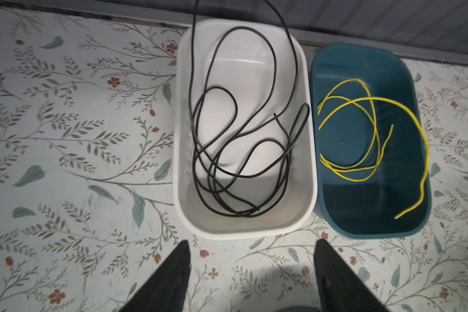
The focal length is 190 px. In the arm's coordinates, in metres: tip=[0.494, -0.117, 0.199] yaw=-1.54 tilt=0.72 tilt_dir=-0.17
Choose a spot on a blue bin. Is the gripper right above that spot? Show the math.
Blue bin: pixel (363, 212)
Spot straight below the gripper: (228, 214)
Gap right in the image: about 0.211 m
Gap up in the image: about -0.005 m
Image right, in the arm's axes = (cos(yaw), sin(yaw)) = (cos(-1.54), sin(-1.54)) = (0.031, -1.000)
Image up, in the arm's axes = (-sin(yaw), cos(yaw)) = (1.000, 0.031)
Move = gap right * image right + gap up * image up = 0.211 * (0.031, -1.000) + (-0.005) * (1.000, 0.031) = (0.002, -0.211) m
Goal = tip + move = (0.494, -0.117) + (0.002, -0.211) = (0.496, -0.328) m
Length of the move = sqrt(0.002^2 + (-0.211)^2) = 0.211 m
Lined up (within 0.02 m)? 0.211 >= 0.02, so no
